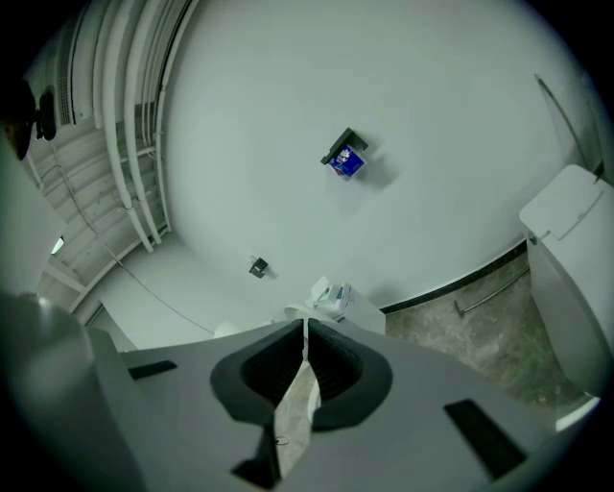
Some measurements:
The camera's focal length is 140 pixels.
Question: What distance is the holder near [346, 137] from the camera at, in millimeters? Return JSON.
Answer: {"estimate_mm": 448}

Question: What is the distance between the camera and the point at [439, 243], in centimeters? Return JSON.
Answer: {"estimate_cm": 60.3}

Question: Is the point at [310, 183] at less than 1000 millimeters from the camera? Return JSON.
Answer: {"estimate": true}

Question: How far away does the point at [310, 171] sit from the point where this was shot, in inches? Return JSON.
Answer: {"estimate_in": 26.1}

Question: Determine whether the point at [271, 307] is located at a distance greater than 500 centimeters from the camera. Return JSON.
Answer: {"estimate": false}

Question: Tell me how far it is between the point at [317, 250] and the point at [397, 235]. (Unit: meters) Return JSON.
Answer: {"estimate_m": 0.497}

